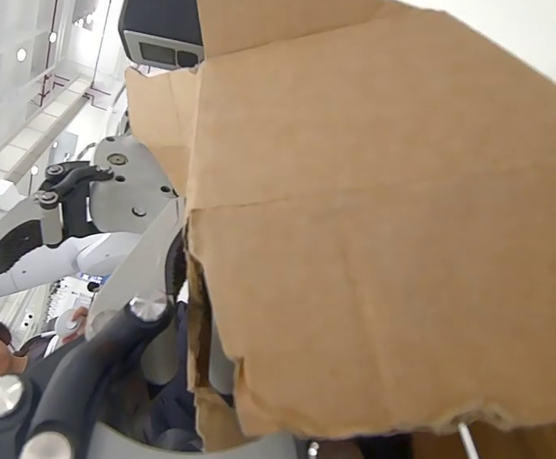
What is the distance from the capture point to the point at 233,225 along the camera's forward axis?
0.245 feet

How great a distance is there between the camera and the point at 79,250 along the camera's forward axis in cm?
49.5

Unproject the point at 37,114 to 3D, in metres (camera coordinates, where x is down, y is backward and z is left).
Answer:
(-2.006, -5.921, 4.217)

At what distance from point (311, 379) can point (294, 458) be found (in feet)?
0.04

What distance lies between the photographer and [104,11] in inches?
230.76

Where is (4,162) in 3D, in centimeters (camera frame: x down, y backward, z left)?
(-103.3, -527.4, 430.3)

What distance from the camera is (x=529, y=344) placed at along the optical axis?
61 mm

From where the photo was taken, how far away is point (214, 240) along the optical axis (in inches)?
2.88

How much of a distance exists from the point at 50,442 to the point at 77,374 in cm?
1.3

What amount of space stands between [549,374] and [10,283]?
0.56 meters

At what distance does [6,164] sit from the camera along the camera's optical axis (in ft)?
17.27

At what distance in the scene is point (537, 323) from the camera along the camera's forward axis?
62 mm

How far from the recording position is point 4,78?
533.7cm

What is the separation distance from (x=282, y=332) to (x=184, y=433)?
0.81 meters

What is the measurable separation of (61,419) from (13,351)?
1153mm

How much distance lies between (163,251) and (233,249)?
0.112 feet

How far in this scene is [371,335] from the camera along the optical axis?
0.213 ft

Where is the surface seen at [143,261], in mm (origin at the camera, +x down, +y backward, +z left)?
(8, -96, 36)
